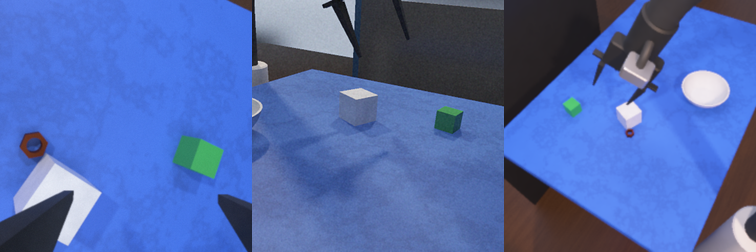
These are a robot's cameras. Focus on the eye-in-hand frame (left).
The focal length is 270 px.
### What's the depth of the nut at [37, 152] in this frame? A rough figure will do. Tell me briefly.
About 225 millimetres.

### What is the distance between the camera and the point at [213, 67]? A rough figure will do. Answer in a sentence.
That's 308 millimetres.

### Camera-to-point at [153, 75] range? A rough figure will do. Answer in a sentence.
The depth is 275 millimetres.

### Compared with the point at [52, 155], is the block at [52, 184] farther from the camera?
No.

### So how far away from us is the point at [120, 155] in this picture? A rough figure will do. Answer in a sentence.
The point at [120, 155] sits about 267 millimetres away.

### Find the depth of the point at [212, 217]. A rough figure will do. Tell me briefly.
Around 323 millimetres.

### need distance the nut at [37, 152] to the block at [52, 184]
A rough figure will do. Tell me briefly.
Straight line: 39 millimetres.

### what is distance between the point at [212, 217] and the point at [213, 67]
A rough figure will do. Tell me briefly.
Just about 170 millimetres.

